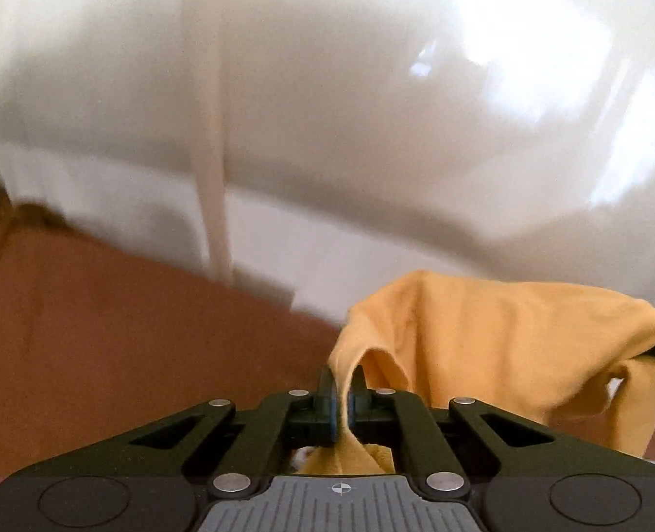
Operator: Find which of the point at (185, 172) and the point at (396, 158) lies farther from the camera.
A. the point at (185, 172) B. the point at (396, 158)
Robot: A.
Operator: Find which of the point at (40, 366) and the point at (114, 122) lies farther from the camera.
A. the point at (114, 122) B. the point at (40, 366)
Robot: A.
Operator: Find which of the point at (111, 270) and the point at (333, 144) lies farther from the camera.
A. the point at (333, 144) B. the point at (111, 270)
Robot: B.
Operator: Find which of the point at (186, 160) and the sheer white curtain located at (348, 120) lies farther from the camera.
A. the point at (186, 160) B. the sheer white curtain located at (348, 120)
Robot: A.
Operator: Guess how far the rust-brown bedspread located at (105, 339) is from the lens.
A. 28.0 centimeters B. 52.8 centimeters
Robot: A.
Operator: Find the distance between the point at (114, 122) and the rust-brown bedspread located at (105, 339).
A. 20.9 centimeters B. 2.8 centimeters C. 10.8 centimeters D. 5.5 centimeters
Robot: A.
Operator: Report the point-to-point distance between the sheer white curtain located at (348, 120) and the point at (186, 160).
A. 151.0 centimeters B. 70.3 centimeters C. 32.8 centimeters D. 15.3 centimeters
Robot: D.
